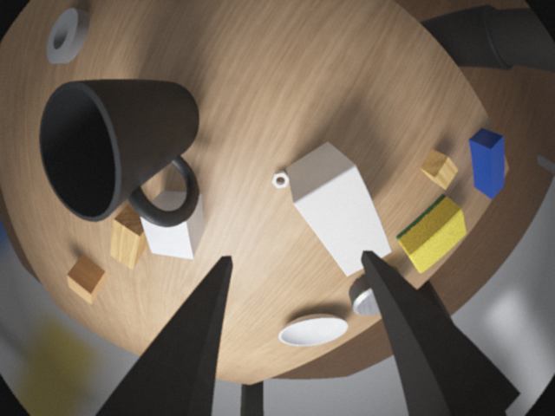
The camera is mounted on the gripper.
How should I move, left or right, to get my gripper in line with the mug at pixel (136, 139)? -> Left for the mug at pixel (136, 139).
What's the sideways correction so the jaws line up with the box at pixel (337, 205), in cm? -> Maybe 3 cm right.
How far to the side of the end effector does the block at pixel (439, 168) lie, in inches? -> It comes to 6 in right.
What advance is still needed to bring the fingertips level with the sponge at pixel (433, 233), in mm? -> 66 mm.
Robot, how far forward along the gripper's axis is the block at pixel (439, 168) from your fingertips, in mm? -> 72 mm.
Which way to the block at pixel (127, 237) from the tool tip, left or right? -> I'd say left.
